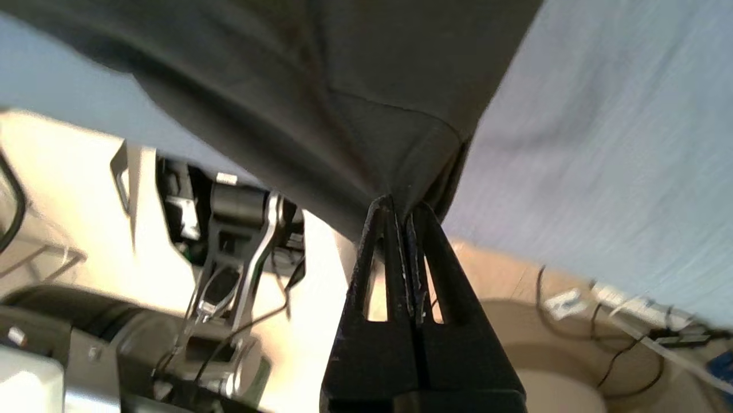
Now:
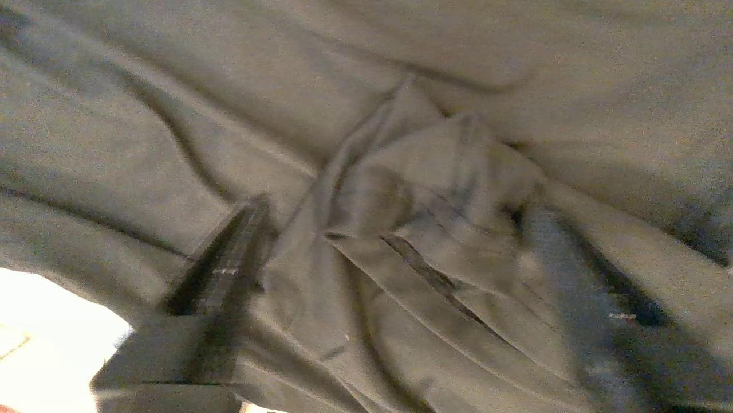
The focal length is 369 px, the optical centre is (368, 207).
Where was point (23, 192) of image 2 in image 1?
out of view
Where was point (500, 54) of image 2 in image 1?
out of view
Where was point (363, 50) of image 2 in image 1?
out of view
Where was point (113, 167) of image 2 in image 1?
out of view
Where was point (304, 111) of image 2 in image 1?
out of view
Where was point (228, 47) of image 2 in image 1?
out of view
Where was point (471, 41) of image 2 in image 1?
out of view
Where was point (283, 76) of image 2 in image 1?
out of view
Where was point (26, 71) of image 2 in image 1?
out of view
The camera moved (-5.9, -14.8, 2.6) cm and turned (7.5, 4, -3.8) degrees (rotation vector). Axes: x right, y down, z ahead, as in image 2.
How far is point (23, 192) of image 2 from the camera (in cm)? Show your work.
In image 1: out of view, so can't triangulate
Depth by eye ~ 19.1 cm
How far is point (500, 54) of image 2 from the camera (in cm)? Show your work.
In image 1: out of view, so can't triangulate
Depth by eye ~ 12.9 cm
